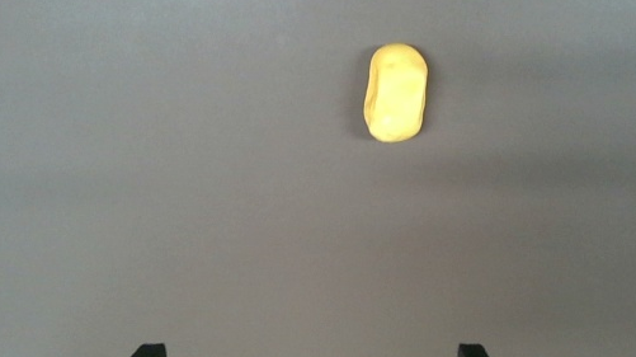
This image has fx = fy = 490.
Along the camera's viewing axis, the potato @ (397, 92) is 45.5 cm out.
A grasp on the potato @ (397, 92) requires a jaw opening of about 5.7 cm.
